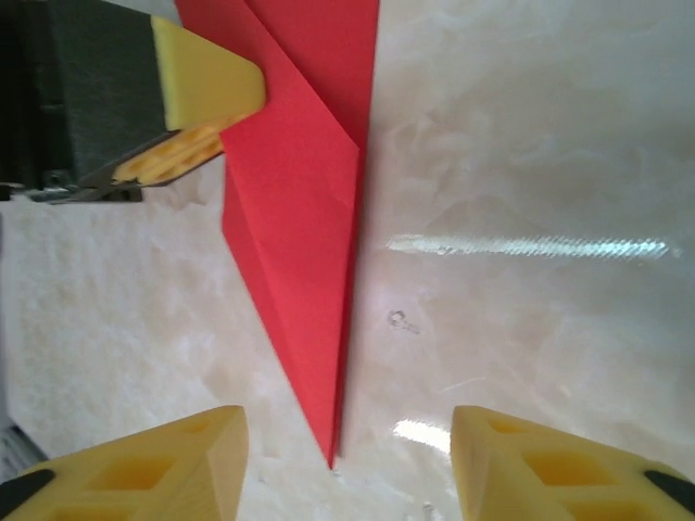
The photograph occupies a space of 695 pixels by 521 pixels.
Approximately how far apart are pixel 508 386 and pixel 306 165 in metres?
0.105

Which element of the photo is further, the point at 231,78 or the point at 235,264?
the point at 235,264

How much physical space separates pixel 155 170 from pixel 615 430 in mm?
166

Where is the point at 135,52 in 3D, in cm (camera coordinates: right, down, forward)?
(-6.0, -6.0, 12.0)

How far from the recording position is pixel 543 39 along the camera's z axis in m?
0.121

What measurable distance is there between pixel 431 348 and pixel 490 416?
2.63 inches

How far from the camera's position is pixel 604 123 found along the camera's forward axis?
0.370ft

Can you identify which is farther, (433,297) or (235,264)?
(235,264)

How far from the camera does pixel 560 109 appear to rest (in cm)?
11.9

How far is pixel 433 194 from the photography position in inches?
5.75

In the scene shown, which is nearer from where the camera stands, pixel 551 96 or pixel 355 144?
pixel 551 96

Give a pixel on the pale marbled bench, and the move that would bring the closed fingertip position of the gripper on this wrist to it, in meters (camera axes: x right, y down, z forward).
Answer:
[543,347], offset (0.057, -0.011, 0.032)

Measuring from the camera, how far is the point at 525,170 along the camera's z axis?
4.98 inches

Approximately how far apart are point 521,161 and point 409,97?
47mm

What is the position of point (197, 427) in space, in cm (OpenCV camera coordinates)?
(-2.8, 3.0, 7.9)

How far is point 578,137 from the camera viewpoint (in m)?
0.117

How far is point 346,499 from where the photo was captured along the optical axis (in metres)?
0.179

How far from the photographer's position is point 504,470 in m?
0.064
